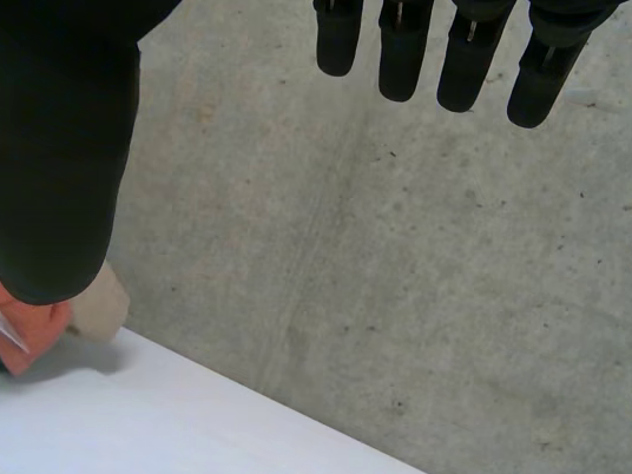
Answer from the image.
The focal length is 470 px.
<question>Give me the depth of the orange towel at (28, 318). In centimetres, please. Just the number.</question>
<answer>50.4</answer>
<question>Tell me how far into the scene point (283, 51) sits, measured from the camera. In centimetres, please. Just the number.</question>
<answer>76.5</answer>
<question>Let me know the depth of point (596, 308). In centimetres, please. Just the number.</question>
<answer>61.2</answer>
